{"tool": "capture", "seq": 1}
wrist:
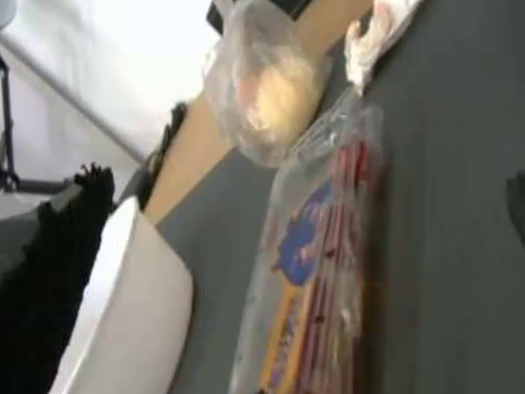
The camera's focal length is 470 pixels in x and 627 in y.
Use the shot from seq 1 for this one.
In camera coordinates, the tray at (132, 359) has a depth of forty-one centimetres.
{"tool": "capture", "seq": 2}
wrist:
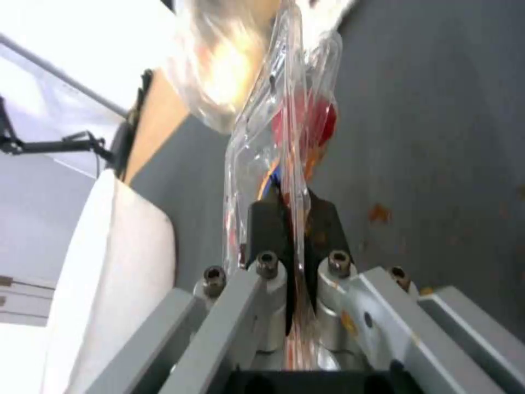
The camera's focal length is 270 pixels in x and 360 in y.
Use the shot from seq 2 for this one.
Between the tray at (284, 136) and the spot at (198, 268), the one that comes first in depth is the tray at (284, 136).
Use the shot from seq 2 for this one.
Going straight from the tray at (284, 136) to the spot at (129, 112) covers eighty-three centimetres.
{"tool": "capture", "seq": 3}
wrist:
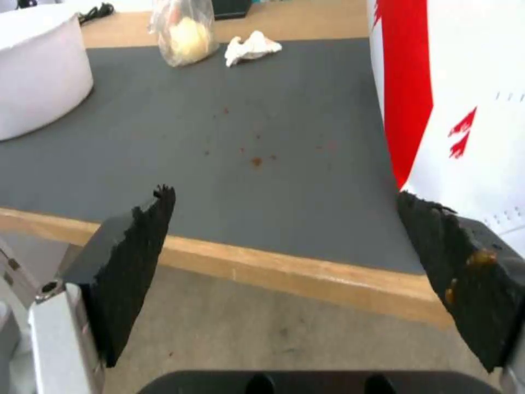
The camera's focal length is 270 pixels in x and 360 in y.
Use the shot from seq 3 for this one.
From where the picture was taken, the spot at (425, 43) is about fifteen centimetres away.
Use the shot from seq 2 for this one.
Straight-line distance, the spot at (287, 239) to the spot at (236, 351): four centimetres.
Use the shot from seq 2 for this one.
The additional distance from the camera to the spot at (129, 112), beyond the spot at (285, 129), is sixty-nine centimetres.
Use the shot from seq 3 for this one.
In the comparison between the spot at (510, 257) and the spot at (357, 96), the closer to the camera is the spot at (510, 257).
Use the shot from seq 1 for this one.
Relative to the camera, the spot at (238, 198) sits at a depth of fifty-one centimetres.
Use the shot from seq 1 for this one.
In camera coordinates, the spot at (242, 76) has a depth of forty-five centimetres.
